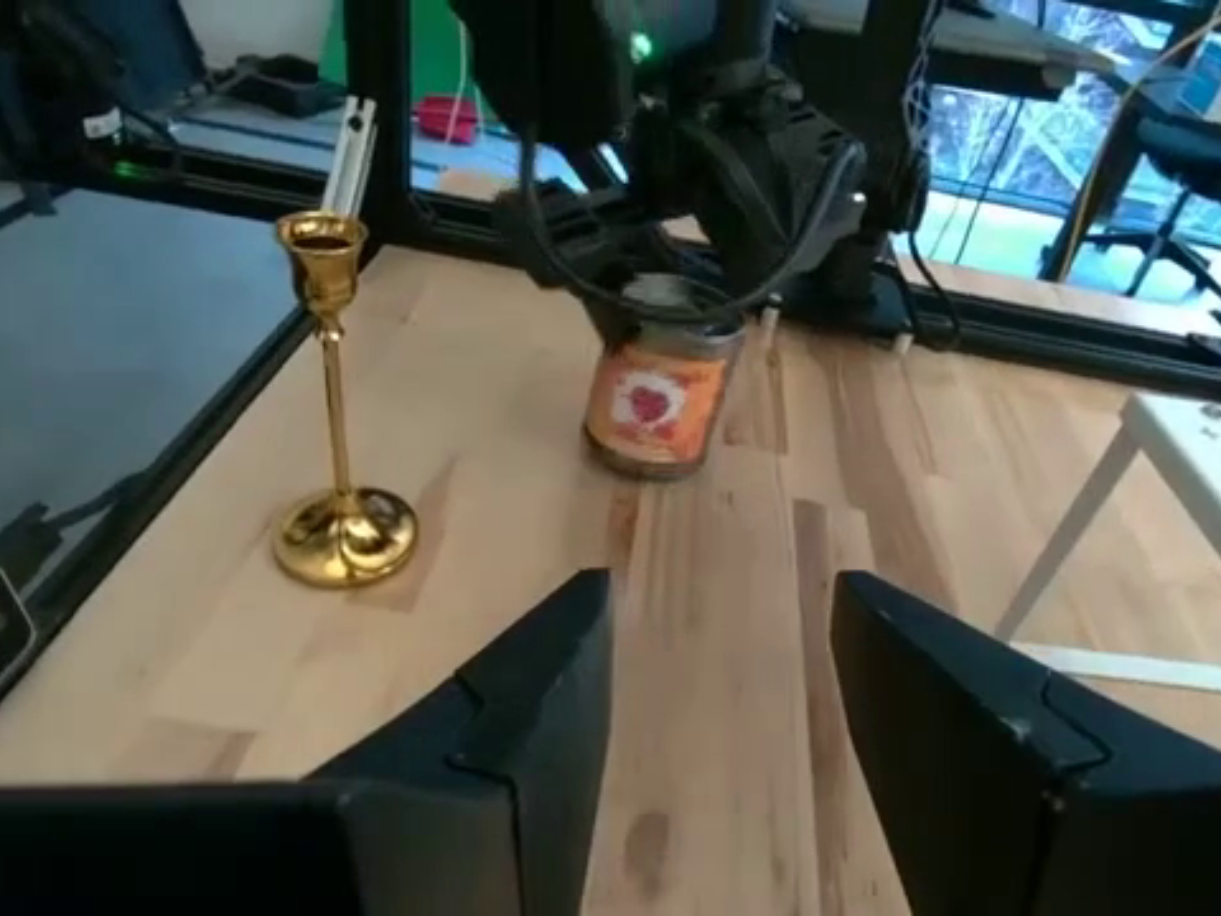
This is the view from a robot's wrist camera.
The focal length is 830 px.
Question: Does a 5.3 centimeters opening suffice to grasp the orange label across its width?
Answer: No.

